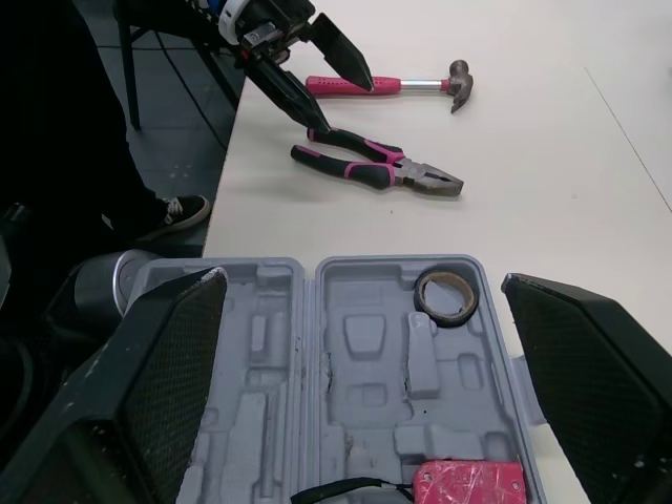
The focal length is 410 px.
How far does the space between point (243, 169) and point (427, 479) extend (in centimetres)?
29.1

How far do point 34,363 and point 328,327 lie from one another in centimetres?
21.7

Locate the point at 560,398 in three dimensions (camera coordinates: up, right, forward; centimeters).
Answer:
(-2.8, 4.3, 7.9)

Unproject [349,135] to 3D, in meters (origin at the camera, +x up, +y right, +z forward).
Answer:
(0.110, 0.012, 0.381)

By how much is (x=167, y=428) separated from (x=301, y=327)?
201mm

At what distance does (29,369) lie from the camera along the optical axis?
290 millimetres

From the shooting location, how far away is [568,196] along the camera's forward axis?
1.175ft

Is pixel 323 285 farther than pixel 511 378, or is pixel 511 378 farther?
pixel 323 285

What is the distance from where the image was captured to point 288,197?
36.2 cm

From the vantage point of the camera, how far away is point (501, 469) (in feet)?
0.715

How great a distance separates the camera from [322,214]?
35.1cm

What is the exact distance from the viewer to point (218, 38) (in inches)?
12.70

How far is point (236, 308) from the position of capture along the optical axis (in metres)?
0.294

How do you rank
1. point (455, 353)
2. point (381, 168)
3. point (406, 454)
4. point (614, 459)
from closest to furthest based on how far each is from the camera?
1. point (614, 459)
2. point (406, 454)
3. point (455, 353)
4. point (381, 168)

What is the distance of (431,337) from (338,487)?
0.105 metres

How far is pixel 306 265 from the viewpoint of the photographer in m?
0.320

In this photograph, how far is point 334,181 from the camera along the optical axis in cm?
37.3

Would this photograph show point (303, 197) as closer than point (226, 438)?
No

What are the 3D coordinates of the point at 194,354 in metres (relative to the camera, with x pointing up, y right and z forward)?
(-0.019, -0.027, 0.078)

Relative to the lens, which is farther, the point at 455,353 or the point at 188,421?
the point at 455,353

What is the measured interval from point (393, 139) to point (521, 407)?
0.878 feet

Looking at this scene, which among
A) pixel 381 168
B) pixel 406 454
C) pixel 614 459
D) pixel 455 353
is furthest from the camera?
pixel 381 168

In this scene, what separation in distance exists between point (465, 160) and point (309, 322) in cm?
22.5
